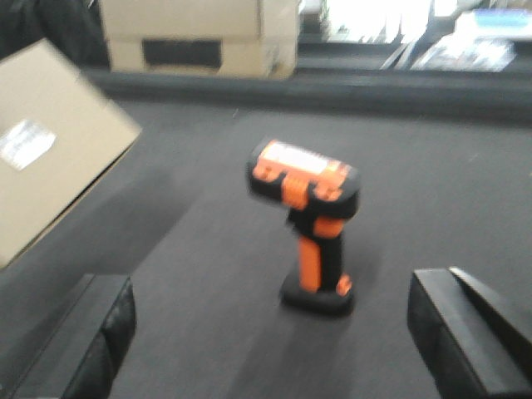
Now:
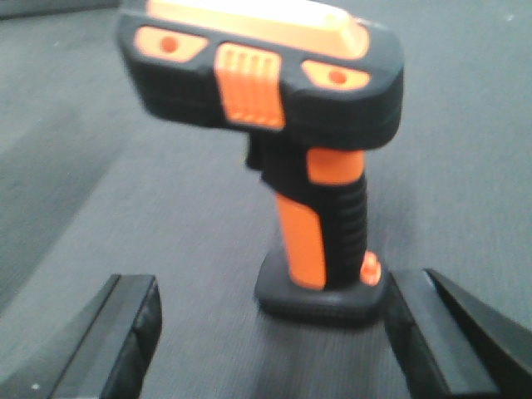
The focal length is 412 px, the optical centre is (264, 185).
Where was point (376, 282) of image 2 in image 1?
[344, 294]
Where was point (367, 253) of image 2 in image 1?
[343, 279]
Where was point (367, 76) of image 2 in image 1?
[341, 192]
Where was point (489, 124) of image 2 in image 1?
[441, 224]
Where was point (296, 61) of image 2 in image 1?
[313, 185]
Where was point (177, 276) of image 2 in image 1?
[237, 281]
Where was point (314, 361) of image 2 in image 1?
[307, 331]
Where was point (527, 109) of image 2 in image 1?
[469, 218]
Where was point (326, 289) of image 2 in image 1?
[318, 294]
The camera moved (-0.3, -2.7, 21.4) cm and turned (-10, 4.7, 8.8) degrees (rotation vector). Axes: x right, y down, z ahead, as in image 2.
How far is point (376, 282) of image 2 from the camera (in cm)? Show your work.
Same point in image 1: (344, 294)
Lens distortion: small
Without the rotation = (344, 294) rotated by (10, -4.7, -8.8) degrees = (317, 209)
Parallax in y = 209 − 282 = -73 px
Pixels from centre = 209 − 185 = 24 px
Depth = (focal length × move down − pixels from centre × move ahead) / parallax = (412 × (-2.7) − 24 × 21.4) / (-73) = (-1112.4 − 513.6) / (-73) = -1626 / (-73) = 22.3 cm
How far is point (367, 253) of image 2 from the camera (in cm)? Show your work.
Same point in image 1: (343, 279)
Lens distortion: small
Without the rotation = (343, 279) rotated by (10, -4.7, -8.8) degrees = (315, 195)
Parallax in y = 195 − 253 = -58 px
Pixels from centre = 195 − 185 = 10 px
Depth = (focal length × move down − pixels from centre × move ahead) / parallax = (412 × (-2.7) − 10 × 21.4) / (-58) = (-1112.4 − 214) / (-58) = -1326.4 / (-58) = 22.9 cm
